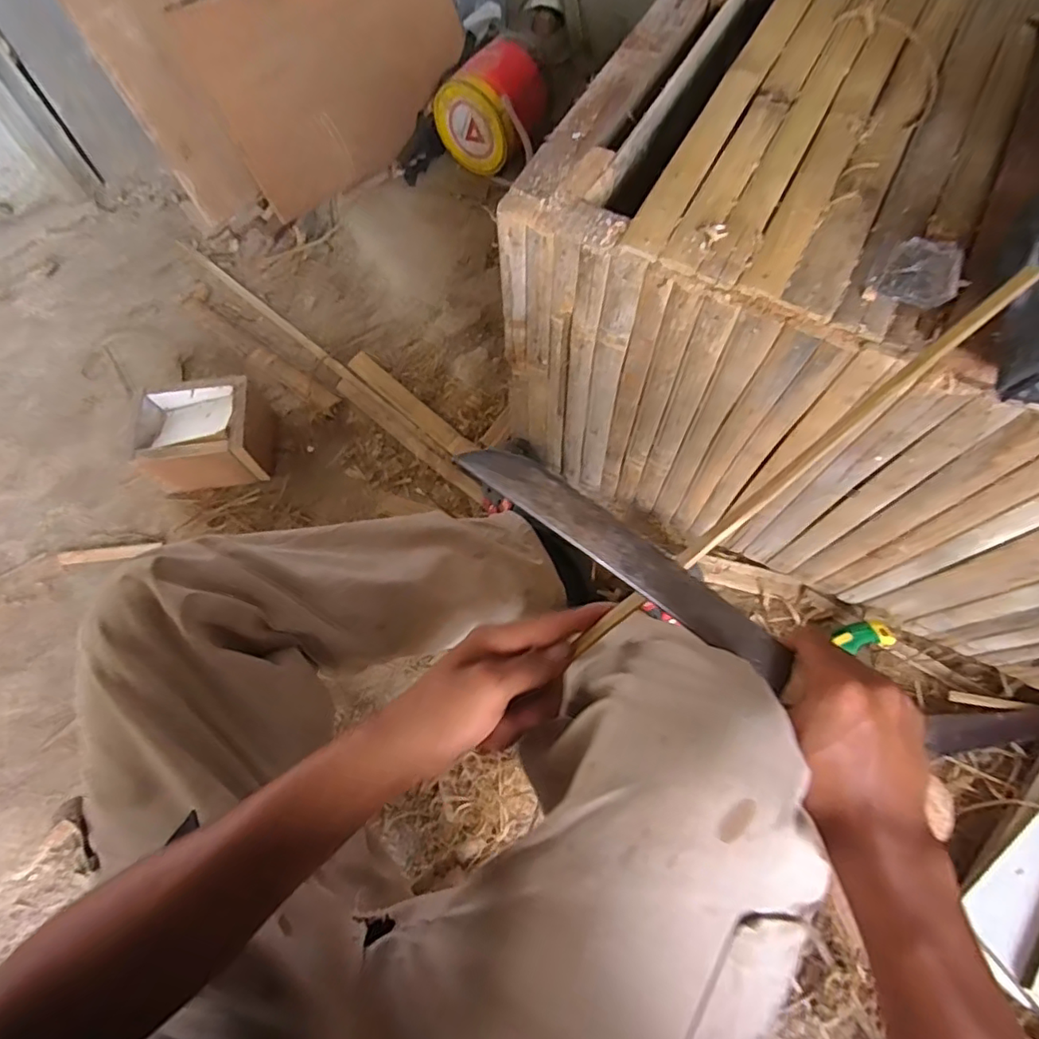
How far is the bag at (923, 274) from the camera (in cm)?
42.0
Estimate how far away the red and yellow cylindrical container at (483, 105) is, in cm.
100.9
